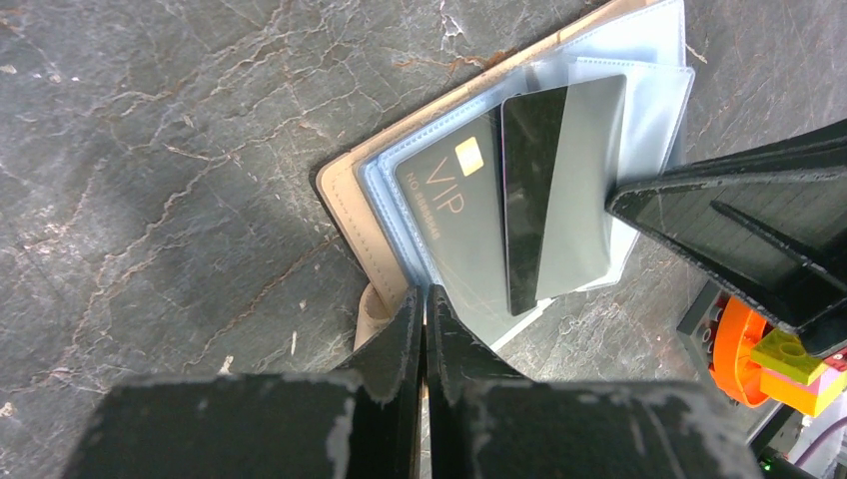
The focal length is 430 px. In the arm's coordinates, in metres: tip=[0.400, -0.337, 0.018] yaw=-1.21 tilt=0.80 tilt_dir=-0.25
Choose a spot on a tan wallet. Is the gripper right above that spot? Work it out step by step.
Tan wallet: pixel (337, 182)
Where the gripper would land: (413, 287)
Offset right in the image ≈ -0.028 m
Offset up in the image ≈ 0.040 m
Image right, in the arm's axes = (cos(yaw), sin(yaw)) = (cos(-1.21), sin(-1.21)) = (0.353, -0.936)
Image up, in the arm's axes = (-sin(yaw), cos(yaw)) = (0.936, 0.353)
Move = offset right × image right + offset up × image up = -0.028 × (0.353, -0.936) + 0.040 × (0.936, 0.353) = (0.028, 0.040) m
Target = tip + move = (0.400, -0.337) + (0.028, 0.040) = (0.428, -0.297) m
Length of the move = √(0.028² + 0.040²) = 0.049 m
Lined up (within 0.02 m)? 0.049 ≥ 0.02, so no
